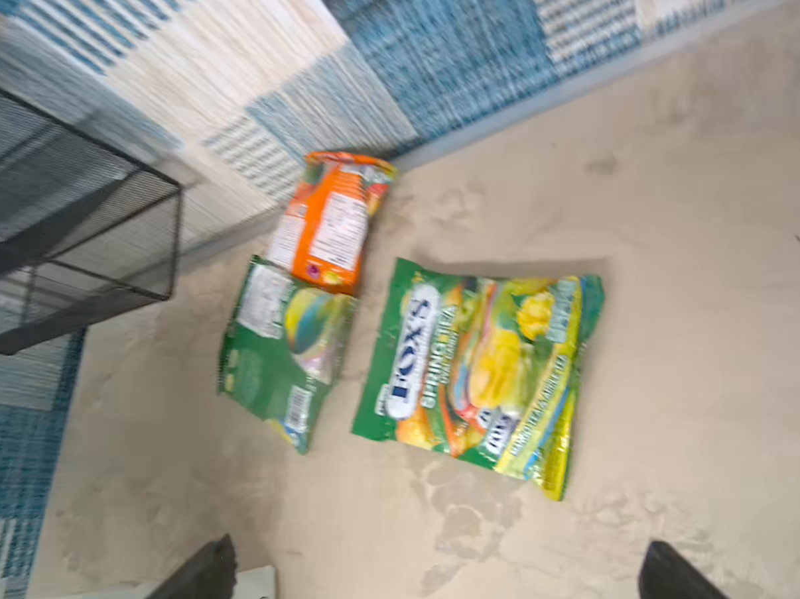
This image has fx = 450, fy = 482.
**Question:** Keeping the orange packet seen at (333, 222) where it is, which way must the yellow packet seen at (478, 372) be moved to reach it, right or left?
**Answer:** left

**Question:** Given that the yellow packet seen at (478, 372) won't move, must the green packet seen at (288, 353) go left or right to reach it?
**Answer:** right

